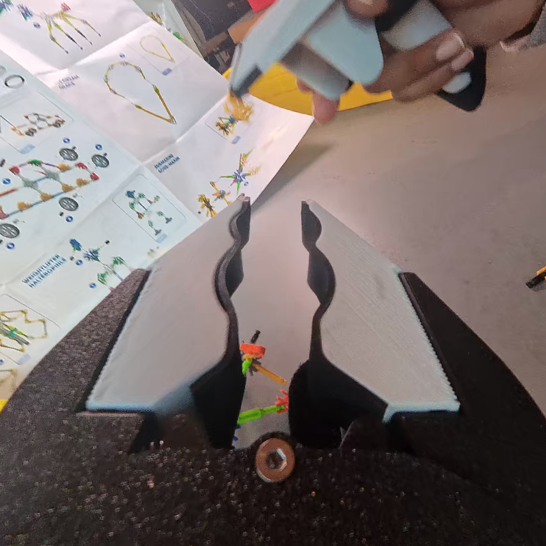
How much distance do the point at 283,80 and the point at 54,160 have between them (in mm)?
299

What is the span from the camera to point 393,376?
0.231 feet

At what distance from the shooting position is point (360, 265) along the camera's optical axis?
9.8 cm

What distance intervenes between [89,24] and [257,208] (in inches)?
12.51

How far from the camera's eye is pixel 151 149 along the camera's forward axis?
412mm

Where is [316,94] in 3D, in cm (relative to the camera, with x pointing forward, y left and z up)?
(20.9, -2.8, 11.4)

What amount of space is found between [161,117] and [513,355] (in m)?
0.441

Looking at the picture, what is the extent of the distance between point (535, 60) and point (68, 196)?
1.641 feet

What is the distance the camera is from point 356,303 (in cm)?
8.6

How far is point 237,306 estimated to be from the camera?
316 millimetres

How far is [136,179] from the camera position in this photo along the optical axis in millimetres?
396

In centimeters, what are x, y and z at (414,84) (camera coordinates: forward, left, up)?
(20.1, -8.8, 11.7)

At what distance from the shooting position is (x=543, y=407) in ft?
0.544

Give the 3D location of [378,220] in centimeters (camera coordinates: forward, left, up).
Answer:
(29.5, -9.2, 4.7)

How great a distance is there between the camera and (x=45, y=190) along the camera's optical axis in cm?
35.7

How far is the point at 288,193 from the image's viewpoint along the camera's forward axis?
395 millimetres
